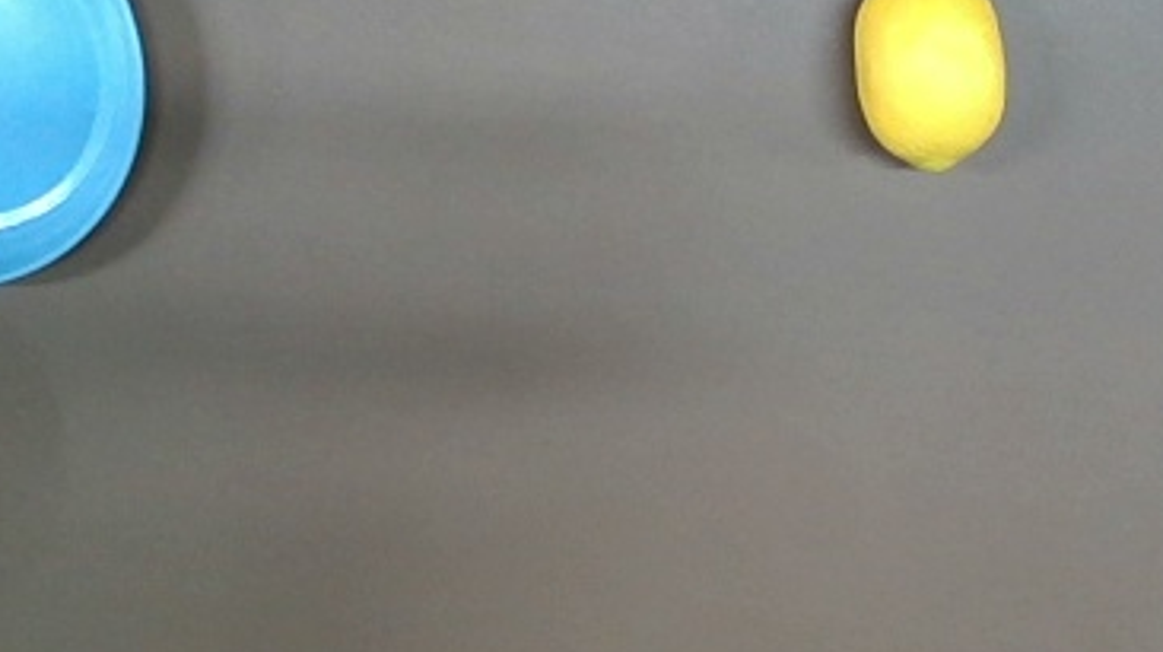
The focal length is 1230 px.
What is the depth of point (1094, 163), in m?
0.556
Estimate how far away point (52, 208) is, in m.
0.553
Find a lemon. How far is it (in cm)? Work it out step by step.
Position in the image: (932, 52)
Opposite edges: (856, 58), (1002, 58)
Apparent size = 1002 - 856 = 146 px
Actual size ~ 5.9 cm
Depth = focal length * actual size / apparent size = 1230 * 5.9 / 146 = 49.7 cm
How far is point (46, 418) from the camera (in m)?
0.592
